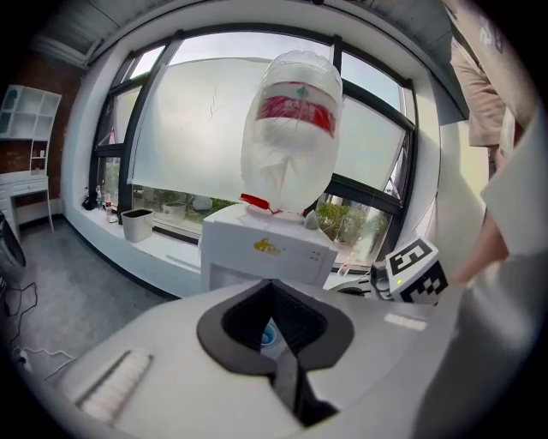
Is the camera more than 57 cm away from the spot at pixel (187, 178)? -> Yes
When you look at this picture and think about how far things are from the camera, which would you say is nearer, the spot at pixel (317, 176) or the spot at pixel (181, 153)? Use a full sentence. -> Of the spot at pixel (317, 176) and the spot at pixel (181, 153), nearest the camera position is the spot at pixel (317, 176).
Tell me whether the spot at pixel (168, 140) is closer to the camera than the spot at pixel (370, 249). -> Yes
